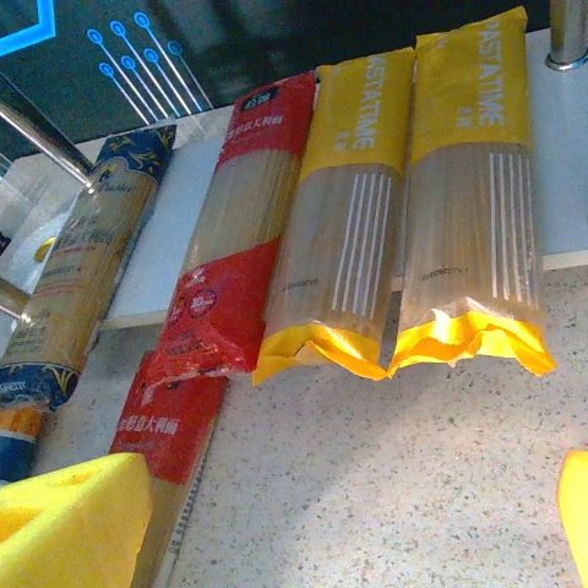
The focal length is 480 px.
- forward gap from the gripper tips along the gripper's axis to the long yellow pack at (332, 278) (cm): 18.4
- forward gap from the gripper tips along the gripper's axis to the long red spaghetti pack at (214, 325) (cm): 17.8
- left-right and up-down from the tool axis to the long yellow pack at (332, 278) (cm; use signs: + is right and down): -1.0, 3.9
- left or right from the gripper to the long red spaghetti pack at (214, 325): left
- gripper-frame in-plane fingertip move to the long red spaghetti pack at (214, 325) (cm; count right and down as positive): -7.9, 6.7
